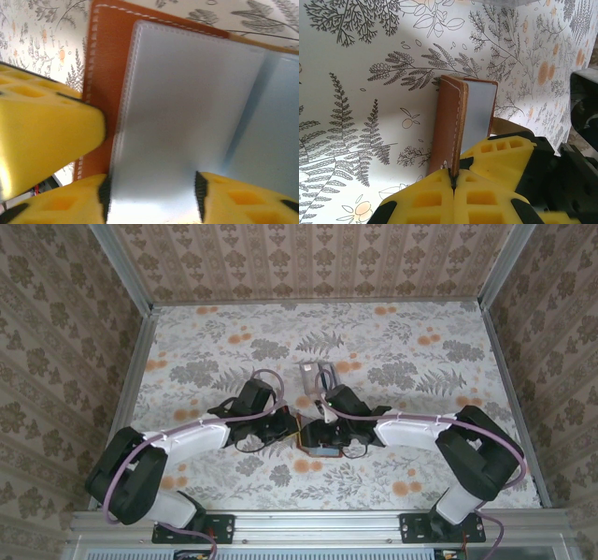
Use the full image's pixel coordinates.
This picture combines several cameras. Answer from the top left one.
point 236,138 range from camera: 4.0 inches
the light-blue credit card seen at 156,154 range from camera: 3.5 inches
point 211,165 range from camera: 4.1 inches
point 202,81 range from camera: 3.2 inches
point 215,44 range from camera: 2.9 inches
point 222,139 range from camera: 3.9 inches
